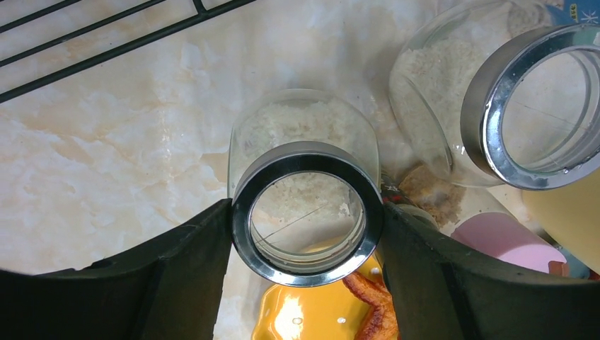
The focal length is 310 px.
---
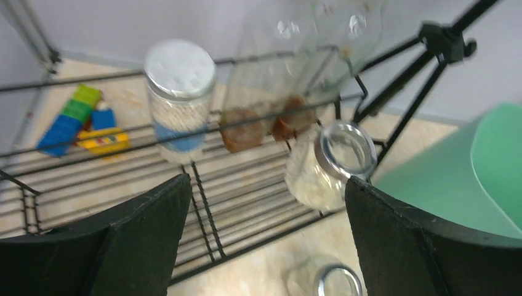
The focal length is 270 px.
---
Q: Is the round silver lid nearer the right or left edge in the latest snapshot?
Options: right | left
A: left
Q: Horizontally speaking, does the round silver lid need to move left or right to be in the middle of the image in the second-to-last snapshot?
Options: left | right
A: left
